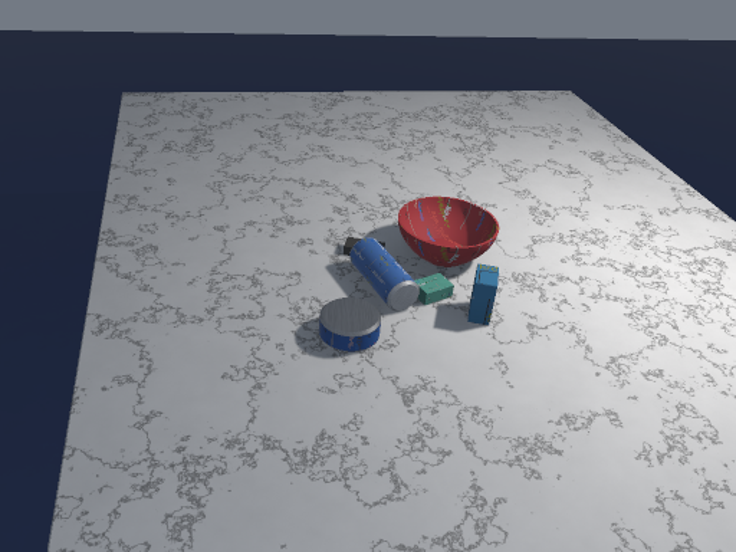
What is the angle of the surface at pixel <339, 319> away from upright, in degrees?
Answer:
90
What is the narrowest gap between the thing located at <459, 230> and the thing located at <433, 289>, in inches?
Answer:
0.9
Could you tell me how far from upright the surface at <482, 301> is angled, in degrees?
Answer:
0
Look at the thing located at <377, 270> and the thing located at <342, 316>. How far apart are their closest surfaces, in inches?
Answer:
1.2
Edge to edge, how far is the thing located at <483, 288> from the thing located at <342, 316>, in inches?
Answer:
5.3
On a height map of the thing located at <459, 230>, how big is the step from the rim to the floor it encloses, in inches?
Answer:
2.3
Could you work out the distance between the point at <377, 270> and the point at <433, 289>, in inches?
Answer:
3.5
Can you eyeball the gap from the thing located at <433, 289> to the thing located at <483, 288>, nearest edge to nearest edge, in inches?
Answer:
1.1
